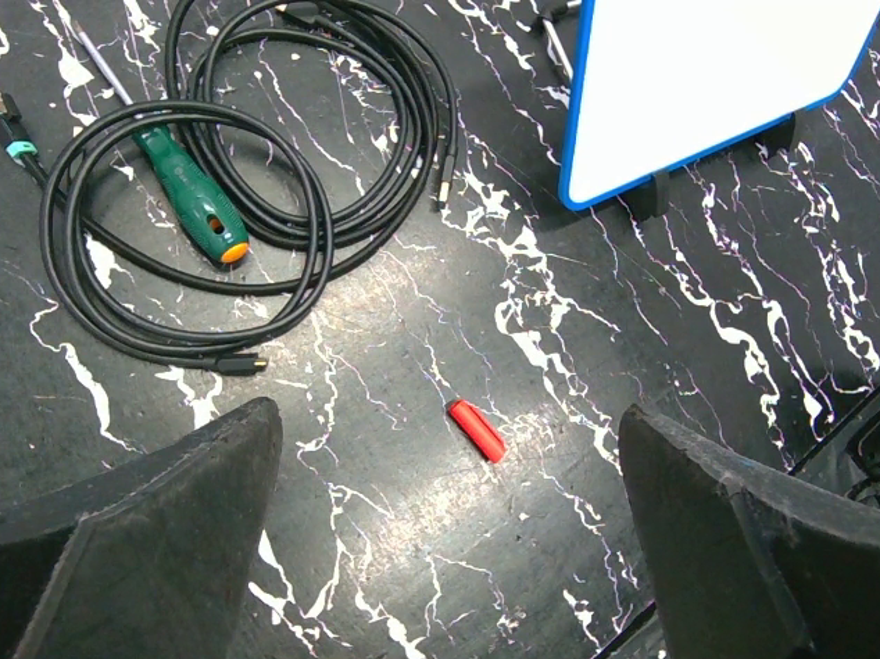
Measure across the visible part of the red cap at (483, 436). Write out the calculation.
Physical span ≈ 4.5 cm
Edge pixels: (454, 401), (502, 459)
Apparent span = √((502 - 454)² + (459 - 401)²) = 75 px
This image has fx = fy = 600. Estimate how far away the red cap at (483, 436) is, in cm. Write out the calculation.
Distance from the camera = focal length × physical span / apparent span = 600 × 4.5 / 75 = 36.0 cm
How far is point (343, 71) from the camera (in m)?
0.377
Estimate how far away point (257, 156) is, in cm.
35.2
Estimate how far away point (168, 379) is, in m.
0.316
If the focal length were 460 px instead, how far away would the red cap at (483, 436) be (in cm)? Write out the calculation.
Distance from the camera = focal length × physical span / apparent span = 460 × 4.5 / 75 = 27.6 cm
